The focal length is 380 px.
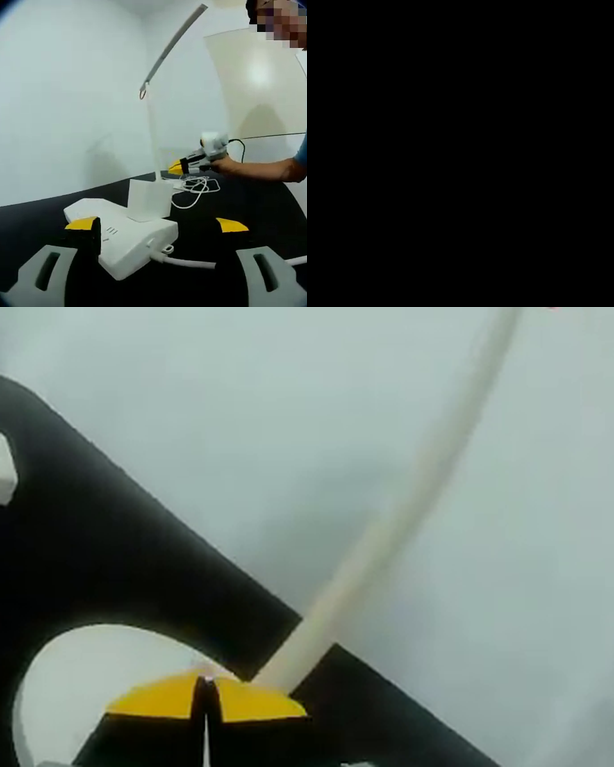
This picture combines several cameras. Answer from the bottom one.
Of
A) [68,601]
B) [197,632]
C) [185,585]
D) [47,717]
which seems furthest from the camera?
[185,585]

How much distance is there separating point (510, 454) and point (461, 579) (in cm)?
15.7

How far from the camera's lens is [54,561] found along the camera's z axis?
0.696ft

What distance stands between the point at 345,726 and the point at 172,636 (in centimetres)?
15.7

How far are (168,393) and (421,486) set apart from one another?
1.629 ft

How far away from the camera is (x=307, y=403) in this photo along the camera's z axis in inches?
18.46

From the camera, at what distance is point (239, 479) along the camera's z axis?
19.29 inches

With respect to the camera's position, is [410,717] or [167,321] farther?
[167,321]

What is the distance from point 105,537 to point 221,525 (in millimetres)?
207

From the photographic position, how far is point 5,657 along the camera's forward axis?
4.77 inches

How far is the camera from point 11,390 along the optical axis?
506 millimetres

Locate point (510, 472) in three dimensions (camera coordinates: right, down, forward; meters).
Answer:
(0.250, -0.070, 0.407)

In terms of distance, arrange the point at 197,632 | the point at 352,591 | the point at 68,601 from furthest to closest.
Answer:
the point at 197,632 → the point at 68,601 → the point at 352,591

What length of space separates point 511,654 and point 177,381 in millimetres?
603

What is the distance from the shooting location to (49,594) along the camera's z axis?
18.0 centimetres

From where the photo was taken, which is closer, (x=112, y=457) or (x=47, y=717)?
(x=47, y=717)

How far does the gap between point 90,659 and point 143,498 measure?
0.37 m

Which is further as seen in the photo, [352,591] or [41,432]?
[41,432]

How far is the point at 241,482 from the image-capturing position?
0.49m

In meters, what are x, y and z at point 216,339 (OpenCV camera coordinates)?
(-0.125, -0.300, 0.508)

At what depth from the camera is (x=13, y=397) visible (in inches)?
18.54

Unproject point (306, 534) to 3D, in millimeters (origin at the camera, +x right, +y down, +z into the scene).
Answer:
(-1, -3, 466)

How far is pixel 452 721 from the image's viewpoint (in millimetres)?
417
